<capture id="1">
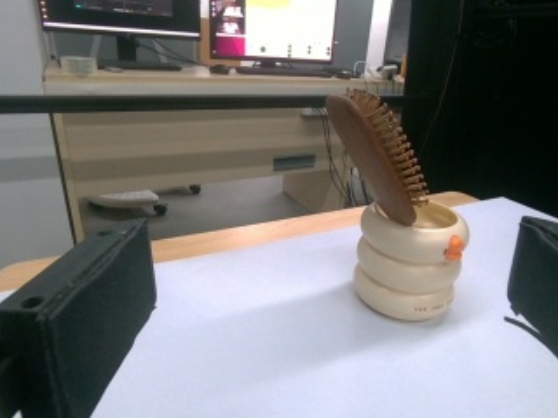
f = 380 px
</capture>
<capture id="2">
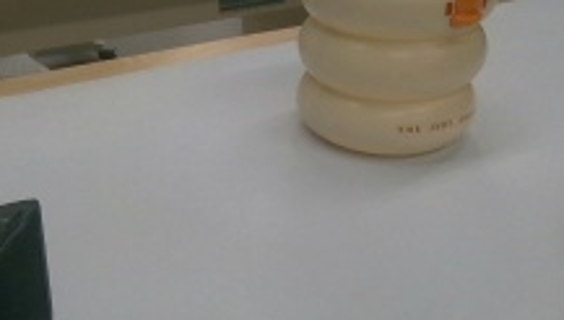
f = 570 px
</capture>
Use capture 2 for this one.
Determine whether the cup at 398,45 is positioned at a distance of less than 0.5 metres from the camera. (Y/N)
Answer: Y.
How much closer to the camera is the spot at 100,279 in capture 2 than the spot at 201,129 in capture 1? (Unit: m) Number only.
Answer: 1.25
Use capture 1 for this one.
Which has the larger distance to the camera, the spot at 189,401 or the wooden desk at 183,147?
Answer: wooden desk at 183,147
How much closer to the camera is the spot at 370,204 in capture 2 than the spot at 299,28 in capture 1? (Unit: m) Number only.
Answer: 1.53
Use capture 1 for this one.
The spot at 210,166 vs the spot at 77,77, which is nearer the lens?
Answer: spot at 77,77
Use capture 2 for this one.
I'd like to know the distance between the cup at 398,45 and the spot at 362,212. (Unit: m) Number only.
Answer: 0.08
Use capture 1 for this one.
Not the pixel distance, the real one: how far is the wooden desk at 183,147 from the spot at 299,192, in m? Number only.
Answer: 0.91
